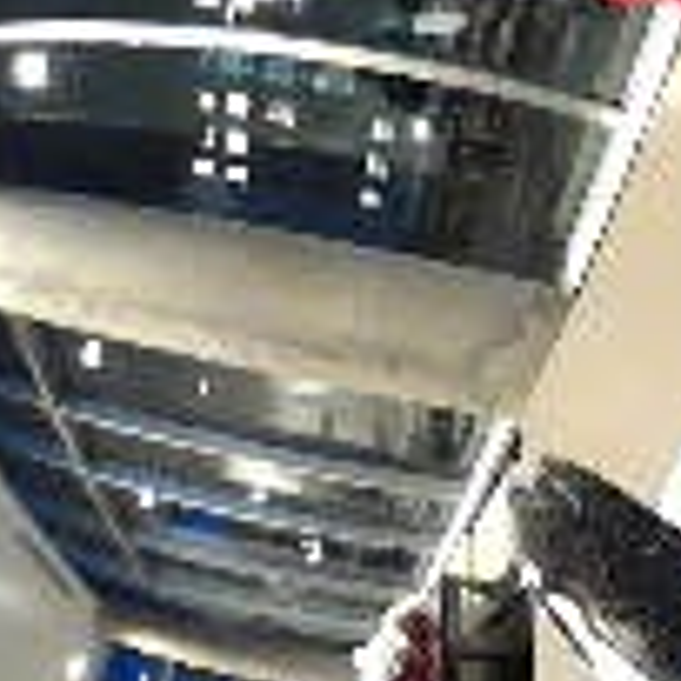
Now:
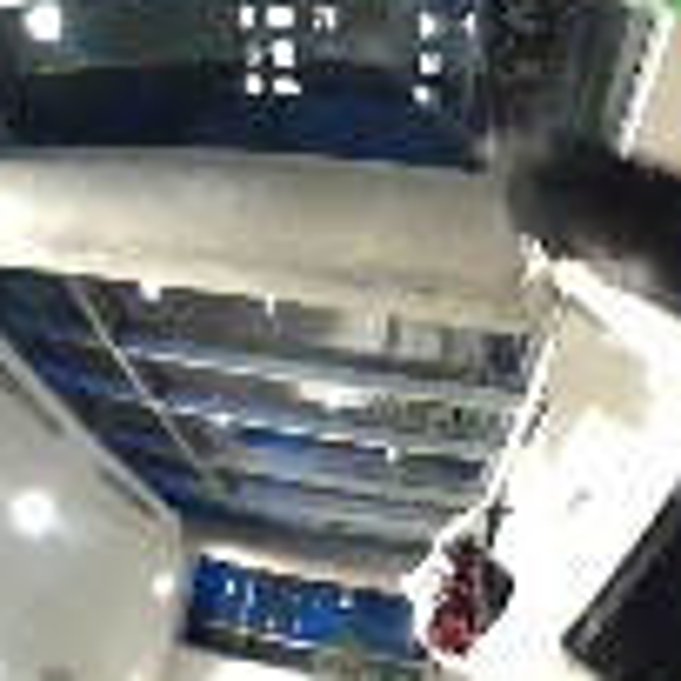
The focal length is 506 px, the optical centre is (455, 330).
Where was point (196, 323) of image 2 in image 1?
[141, 388]
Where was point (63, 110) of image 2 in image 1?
[30, 156]
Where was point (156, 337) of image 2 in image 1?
[93, 401]
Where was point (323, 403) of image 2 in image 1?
[255, 486]
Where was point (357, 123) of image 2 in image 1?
[304, 216]
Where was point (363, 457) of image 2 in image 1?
[290, 550]
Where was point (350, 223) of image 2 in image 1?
[319, 295]
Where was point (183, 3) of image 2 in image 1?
[167, 73]
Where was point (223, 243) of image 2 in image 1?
[193, 304]
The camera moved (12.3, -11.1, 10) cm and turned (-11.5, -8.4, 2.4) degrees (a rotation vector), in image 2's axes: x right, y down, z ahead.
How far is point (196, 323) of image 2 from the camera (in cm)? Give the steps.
Match in image 1: (141, 388)
Lens distortion: too large to triangulate
Depth ≈ 357.7 cm
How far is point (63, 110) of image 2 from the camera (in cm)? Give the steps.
Match in image 1: (30, 156)
Lens distortion: too large to triangulate
Depth ≈ 273.1 cm
